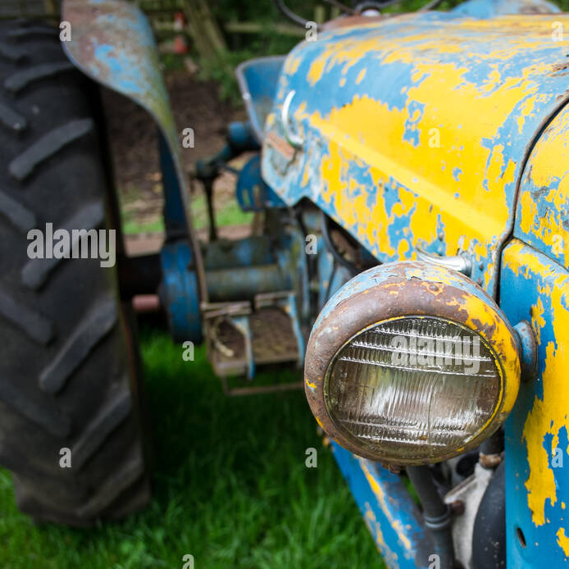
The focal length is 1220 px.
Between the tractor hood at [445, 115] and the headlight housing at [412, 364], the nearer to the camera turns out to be the headlight housing.
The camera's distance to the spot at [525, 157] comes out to 111.0 centimeters.
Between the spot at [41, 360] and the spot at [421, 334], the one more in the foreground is the spot at [421, 334].
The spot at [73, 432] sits 181.6 centimeters from the camera.
